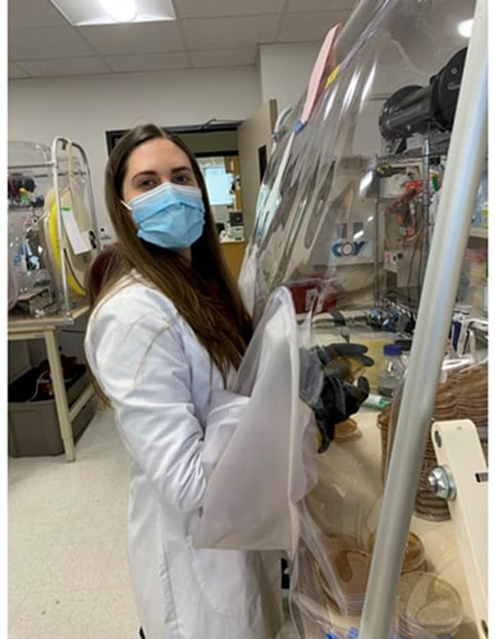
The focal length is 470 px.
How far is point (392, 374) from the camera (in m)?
0.659
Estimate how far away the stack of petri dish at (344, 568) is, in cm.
61.3
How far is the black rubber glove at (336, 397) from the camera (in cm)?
61.9
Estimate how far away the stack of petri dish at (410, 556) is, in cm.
58.2
